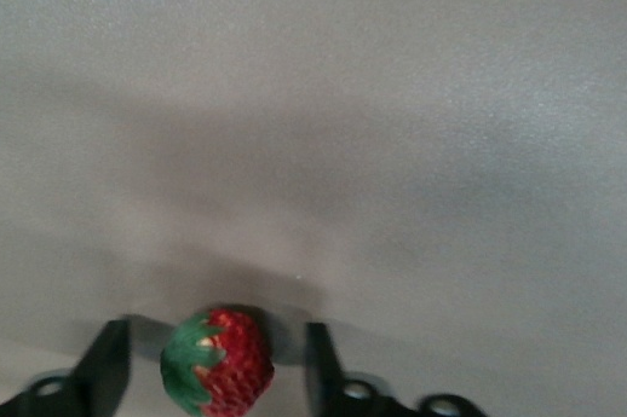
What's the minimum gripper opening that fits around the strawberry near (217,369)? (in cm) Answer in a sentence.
The physical width of the strawberry near (217,369) comes out to 3.0 centimetres.
